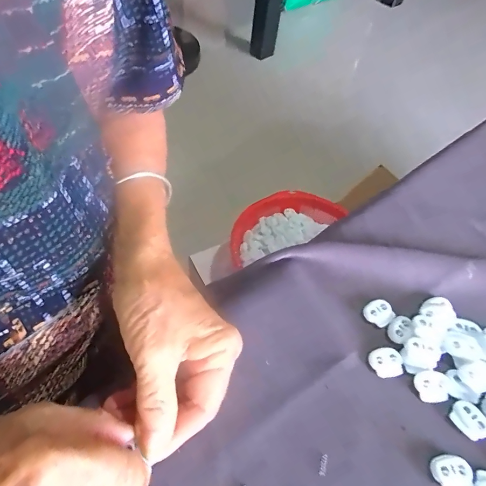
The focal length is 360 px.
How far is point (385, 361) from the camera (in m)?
0.251
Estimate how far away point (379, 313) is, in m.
0.273
